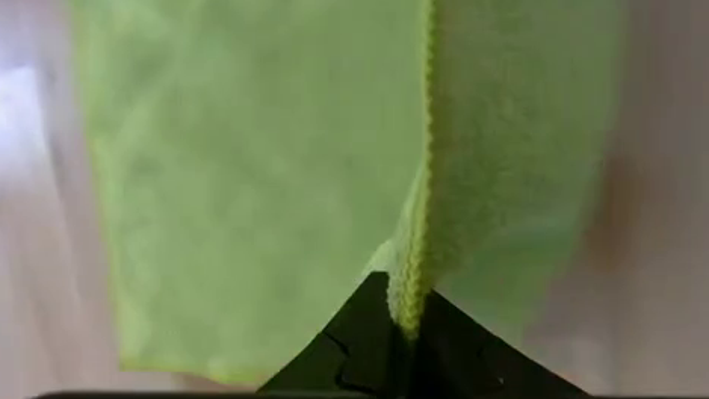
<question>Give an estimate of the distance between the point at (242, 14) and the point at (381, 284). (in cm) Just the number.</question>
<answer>13.0</answer>
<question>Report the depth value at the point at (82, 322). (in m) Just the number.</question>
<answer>0.225</answer>
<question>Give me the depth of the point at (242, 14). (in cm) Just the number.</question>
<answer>18.3</answer>
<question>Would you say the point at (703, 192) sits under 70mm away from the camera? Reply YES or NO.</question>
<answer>NO.</answer>
